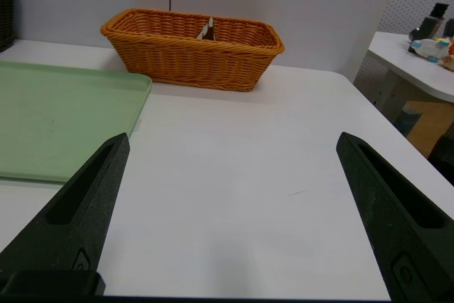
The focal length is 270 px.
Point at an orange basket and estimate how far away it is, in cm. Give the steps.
Pixel: (194, 63)
Opposite edges: (109, 40), (274, 59)
Apparent size = √((274 - 109)² + (59 - 40)²) = 166 px
Actual size ≈ 25.9 cm
Distance = focal length × actual size / apparent size = 270 × 25.9 / 166 = 42.1 cm
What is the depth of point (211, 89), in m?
0.481
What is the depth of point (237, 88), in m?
0.478
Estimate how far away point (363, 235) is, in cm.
25.5
